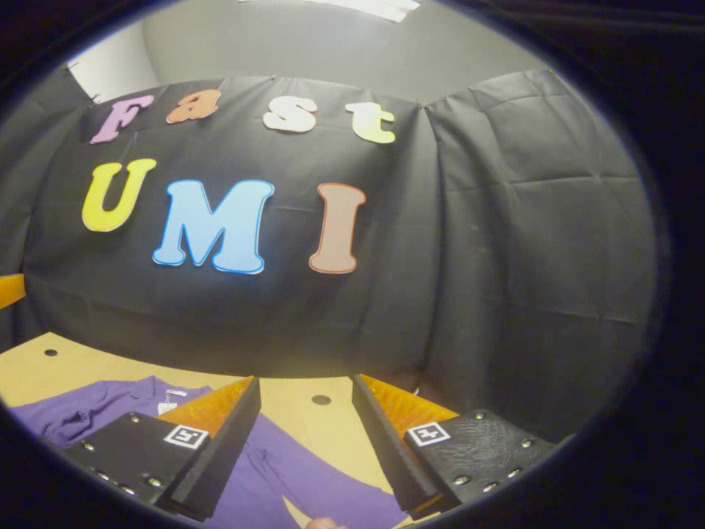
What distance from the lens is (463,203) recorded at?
0.77m

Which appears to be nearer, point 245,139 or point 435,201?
point 245,139

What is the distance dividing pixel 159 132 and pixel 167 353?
0.92 metres

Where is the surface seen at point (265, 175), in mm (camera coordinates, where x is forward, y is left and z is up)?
(669, 266, 329)

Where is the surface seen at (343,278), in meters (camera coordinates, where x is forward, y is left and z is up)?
(0.735, 0.028, -0.048)

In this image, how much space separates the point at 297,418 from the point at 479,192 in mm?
930

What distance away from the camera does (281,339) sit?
0.64 metres

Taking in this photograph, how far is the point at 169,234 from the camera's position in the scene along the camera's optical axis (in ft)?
1.74

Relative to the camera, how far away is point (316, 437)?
36.4 centimetres

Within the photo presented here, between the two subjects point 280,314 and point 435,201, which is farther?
point 435,201

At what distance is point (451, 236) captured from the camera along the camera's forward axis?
79.1 centimetres

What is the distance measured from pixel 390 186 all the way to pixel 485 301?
55.6 centimetres

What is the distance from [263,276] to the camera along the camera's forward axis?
0.63 metres

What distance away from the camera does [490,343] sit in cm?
57.9

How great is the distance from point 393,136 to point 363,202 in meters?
0.42

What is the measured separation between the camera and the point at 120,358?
38.1 centimetres

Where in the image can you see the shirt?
(291, 477)

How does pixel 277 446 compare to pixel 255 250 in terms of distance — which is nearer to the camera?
pixel 277 446

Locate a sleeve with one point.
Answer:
(343,499)
